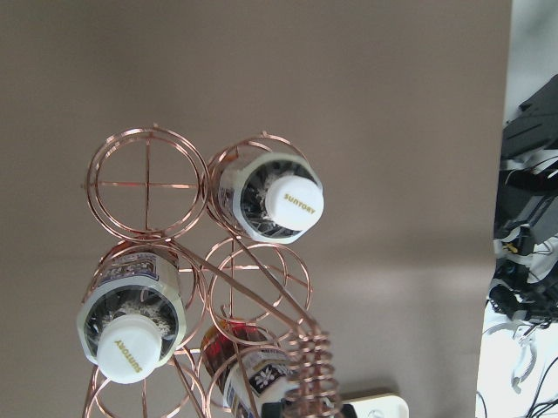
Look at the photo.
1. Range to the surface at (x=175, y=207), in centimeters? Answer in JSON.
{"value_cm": 52.3}
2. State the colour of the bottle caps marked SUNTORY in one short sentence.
The bottle caps are white.
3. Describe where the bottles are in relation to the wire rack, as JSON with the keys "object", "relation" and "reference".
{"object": "bottles", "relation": "in", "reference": "wire rack"}
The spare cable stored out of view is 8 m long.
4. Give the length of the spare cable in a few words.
8 m
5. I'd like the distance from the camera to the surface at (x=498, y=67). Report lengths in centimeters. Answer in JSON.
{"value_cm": 61.5}
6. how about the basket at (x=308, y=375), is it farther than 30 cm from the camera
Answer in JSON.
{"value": false}
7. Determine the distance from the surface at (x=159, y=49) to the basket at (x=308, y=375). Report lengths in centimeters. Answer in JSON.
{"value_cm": 45.5}
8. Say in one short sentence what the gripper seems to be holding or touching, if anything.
The gripper seems to be at the coiled handle of the wire rack, at the bottom edge of the view.
